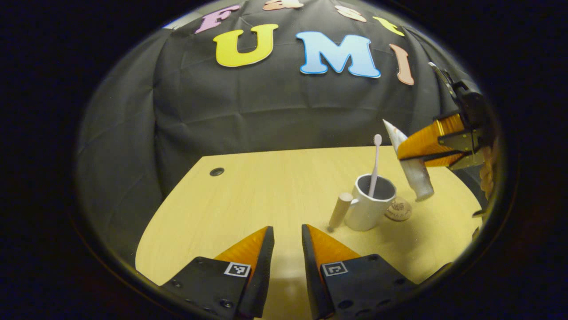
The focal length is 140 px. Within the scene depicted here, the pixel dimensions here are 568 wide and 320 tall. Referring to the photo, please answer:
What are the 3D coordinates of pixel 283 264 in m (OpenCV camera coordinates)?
(-0.002, 0.205, 0.186)

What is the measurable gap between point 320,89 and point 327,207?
1.859ft

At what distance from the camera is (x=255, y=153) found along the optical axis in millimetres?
583

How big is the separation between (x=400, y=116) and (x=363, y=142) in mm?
319

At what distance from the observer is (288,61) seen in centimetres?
50.9

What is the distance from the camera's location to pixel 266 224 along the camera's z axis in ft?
0.894

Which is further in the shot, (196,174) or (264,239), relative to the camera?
(196,174)

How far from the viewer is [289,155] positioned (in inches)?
21.72

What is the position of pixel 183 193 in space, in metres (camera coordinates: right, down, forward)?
(-0.330, 0.115, 0.360)

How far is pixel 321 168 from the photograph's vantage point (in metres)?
0.458

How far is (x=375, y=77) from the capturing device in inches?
18.54

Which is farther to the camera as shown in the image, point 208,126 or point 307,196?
point 208,126

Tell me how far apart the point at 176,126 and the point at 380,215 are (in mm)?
954

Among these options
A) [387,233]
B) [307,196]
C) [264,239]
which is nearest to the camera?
[264,239]

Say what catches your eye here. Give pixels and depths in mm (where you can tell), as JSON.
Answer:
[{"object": "pale toothbrush", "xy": [375, 165]}, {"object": "round coaster", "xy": [398, 210], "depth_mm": 246}, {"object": "white cup", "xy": [369, 209], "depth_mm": 197}, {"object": "toothpaste", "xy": [410, 162]}]

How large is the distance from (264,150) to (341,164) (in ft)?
1.236

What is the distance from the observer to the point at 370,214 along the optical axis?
20.2 centimetres

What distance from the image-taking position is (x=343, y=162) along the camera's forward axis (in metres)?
0.480
